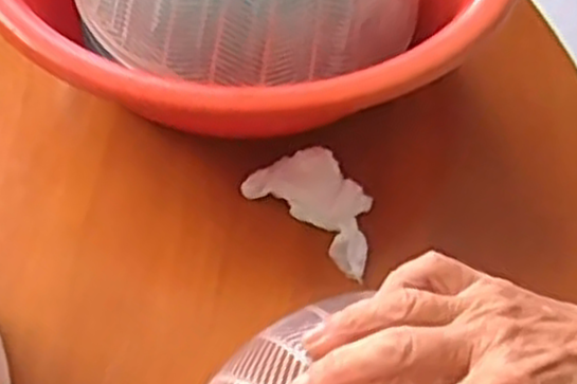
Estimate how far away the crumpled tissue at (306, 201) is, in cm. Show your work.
Opposite edges: (243, 180), (364, 273)
Real size ≈ 9.6 cm
Size in the image = √((364 - 243)² + (273 - 180)²) = 153 px
Focal length ≈ 830 px
Distance from the camera = focal length · real size / size in the image = 830 · 9.6 / 153 = 52.1 cm
